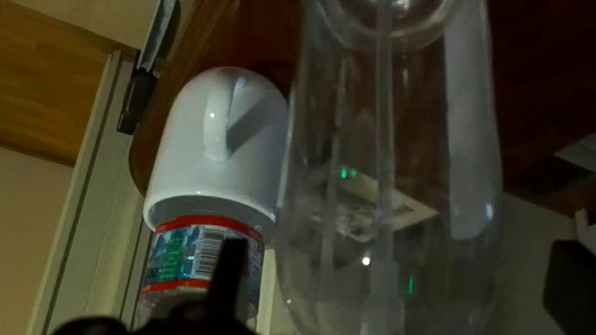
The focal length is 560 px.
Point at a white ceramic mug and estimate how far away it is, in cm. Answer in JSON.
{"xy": [224, 133], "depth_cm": 28.3}
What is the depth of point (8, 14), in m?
1.820
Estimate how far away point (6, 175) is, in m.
2.518
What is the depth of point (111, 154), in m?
1.827
